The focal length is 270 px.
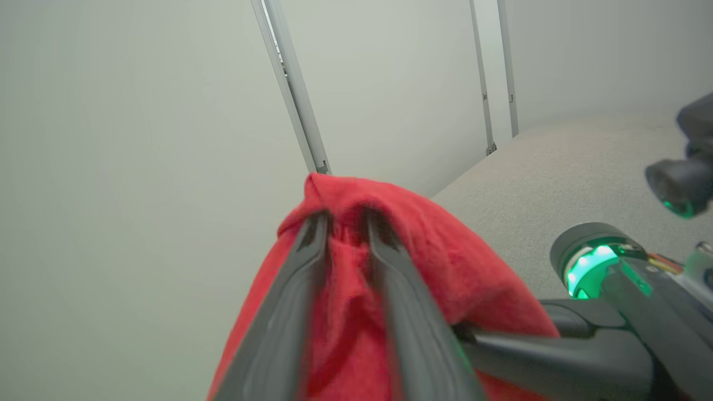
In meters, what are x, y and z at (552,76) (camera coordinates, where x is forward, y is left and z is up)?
(1.072, -0.788, 0.468)

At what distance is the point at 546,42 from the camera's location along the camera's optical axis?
1.036 m

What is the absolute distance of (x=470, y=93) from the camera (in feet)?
4.233

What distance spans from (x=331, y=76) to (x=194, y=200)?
0.494 metres

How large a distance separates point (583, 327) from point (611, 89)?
128.1 centimetres

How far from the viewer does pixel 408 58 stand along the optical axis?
98.9 centimetres

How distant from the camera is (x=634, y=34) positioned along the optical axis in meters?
0.847

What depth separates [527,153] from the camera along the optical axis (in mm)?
766

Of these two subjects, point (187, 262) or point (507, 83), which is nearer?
point (187, 262)

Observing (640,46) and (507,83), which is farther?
(507,83)

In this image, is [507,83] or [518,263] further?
[507,83]

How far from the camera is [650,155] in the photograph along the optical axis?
0.571m

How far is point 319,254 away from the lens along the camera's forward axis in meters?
0.081

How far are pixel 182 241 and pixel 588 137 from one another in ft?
3.563

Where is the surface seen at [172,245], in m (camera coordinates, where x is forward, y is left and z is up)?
(0.569, 0.391, -0.115)

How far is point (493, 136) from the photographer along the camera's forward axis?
4.460 feet

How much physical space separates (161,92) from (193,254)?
0.346 metres

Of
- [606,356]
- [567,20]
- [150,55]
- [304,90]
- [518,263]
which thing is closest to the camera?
[606,356]

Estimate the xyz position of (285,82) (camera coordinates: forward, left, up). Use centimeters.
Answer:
(70.5, 18.5, 28.6)

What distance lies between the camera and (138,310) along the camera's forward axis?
0.536 m

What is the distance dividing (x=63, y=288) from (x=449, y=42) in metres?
1.404

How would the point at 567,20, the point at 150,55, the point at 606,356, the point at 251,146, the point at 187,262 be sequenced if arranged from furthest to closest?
the point at 567,20, the point at 251,146, the point at 187,262, the point at 150,55, the point at 606,356

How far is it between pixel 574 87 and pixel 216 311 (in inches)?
56.14
